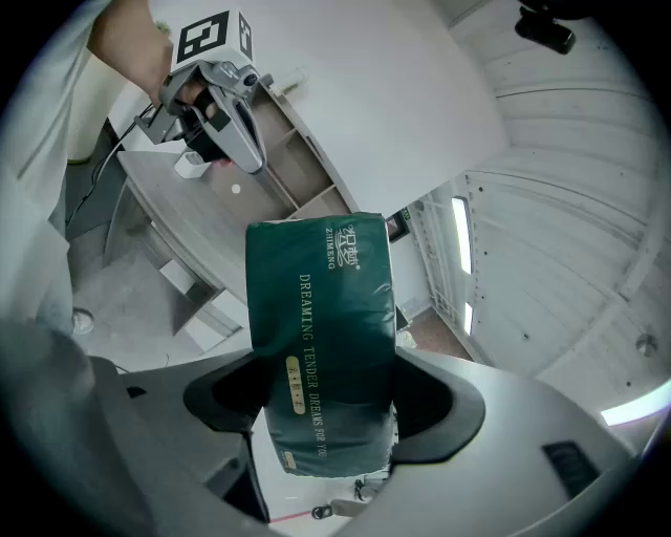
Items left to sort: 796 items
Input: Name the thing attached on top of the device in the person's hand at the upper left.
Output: A white cube with black-and-white markers
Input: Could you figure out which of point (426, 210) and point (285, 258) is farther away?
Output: Point (426, 210)
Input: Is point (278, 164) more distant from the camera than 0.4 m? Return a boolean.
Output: True
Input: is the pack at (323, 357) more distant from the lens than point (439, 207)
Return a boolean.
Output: False
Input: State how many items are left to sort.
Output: 796 items
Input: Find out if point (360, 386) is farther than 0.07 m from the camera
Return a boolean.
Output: True
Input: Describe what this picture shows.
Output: A fisheye view shows a gripper holding a dark green pack with pale lettering, with a person's arm, another handheld gripper, a wooden shelf unit and a white ceiling with lights around it.
